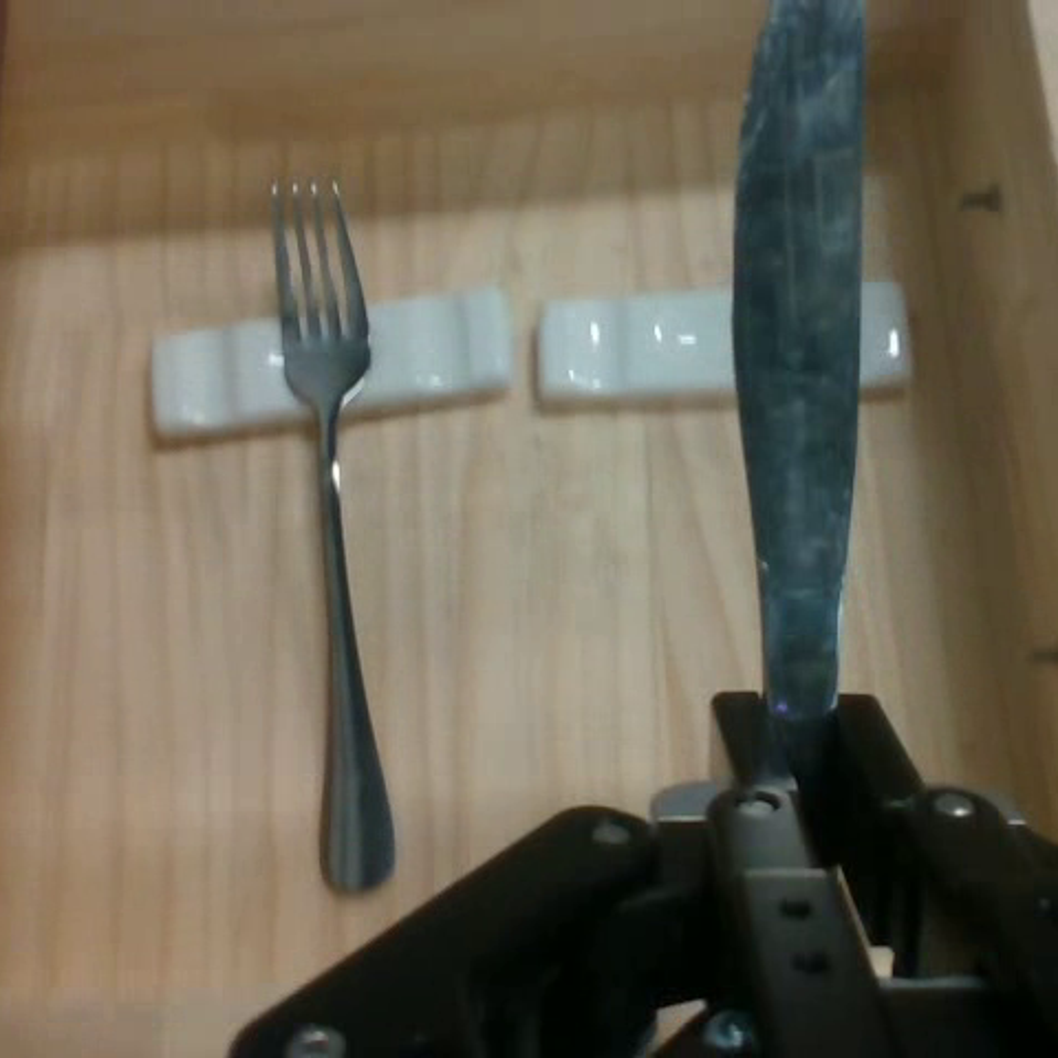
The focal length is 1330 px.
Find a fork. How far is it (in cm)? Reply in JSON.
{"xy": [322, 331], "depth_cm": 40.6}
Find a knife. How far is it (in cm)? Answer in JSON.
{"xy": [803, 122], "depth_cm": 15.6}
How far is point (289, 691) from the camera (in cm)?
38.9
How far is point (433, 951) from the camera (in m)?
0.112
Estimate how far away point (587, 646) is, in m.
0.387
